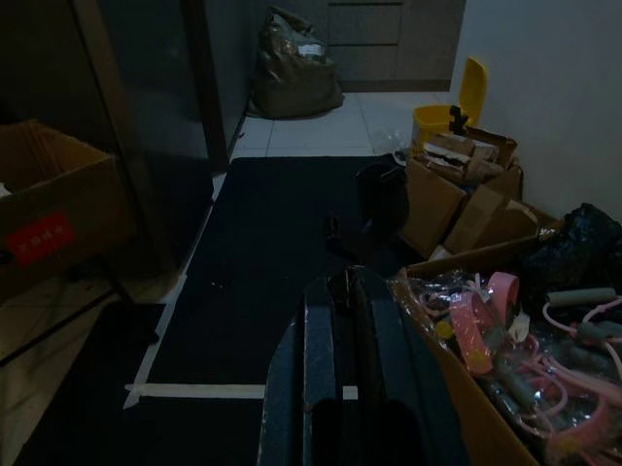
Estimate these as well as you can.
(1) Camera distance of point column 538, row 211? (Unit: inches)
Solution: roughly 43.3in
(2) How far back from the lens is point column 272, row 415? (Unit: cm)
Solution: roughly 6.7cm
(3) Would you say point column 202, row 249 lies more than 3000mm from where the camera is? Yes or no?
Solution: no
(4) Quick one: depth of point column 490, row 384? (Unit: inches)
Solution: roughly 24.9in
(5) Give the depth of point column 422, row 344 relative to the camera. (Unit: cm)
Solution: roughly 7.7cm
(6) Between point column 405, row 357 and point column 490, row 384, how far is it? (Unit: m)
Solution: roughly 0.658m
